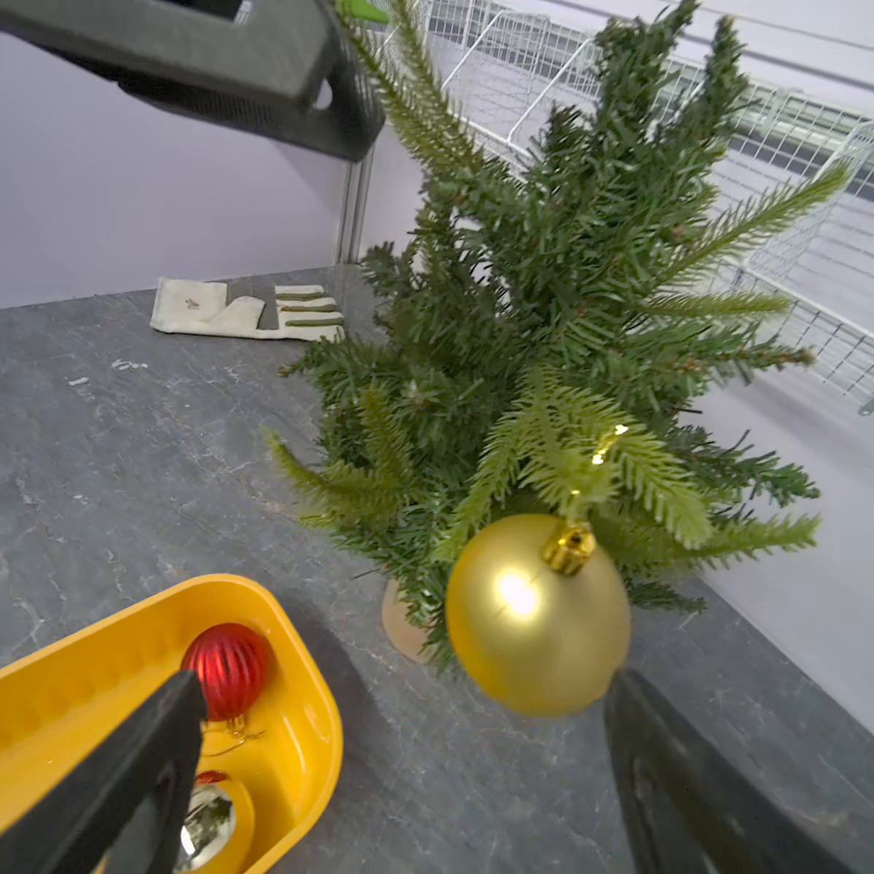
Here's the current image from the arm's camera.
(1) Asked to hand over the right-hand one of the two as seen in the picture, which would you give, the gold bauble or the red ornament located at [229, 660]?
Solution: the gold bauble
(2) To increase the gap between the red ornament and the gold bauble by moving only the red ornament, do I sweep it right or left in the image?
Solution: left
